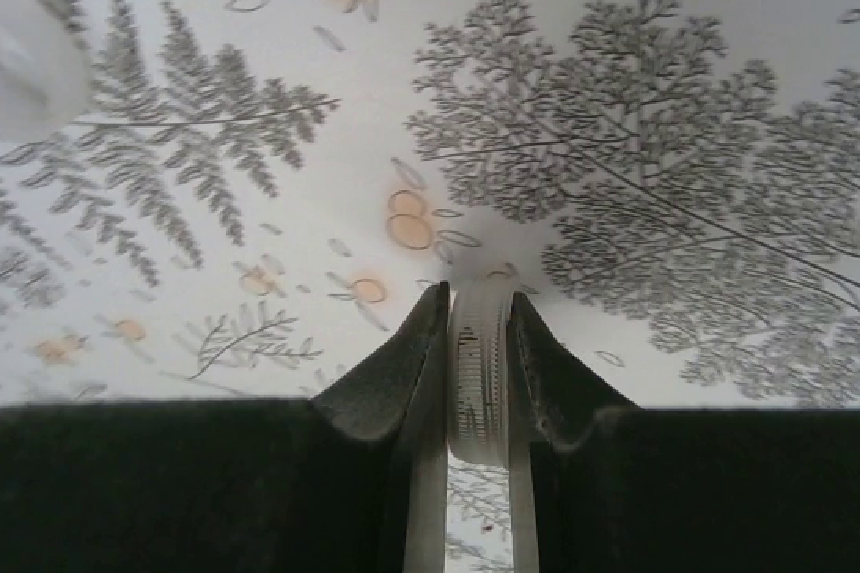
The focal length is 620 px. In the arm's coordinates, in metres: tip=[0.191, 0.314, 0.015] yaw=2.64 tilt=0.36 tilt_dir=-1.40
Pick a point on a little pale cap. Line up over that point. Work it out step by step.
Little pale cap: pixel (478, 391)
Spot straight below the gripper: (480, 302)
Offset right in the image ≈ 0.005 m
Offset up in the image ≈ -0.003 m
Image right, in the arm's axes = (cos(yaw), sin(yaw)) = (cos(2.64), sin(2.64)) = (-0.877, 0.481)
Image up, in the arm's axes = (-sin(yaw), cos(yaw)) = (-0.481, -0.877)
Move = offset right × image right + offset up × image up = 0.005 × (-0.877, 0.481) + (-0.003) × (-0.481, -0.877) = (-0.003, 0.005) m
Goal = tip + move = (0.191, 0.314) + (-0.003, 0.005) = (0.188, 0.319) m
Length of the move = √((-0.003)² + 0.005²) = 0.006 m
Already lined up (within 0.02 m)? 0.006 < 0.02, so yes
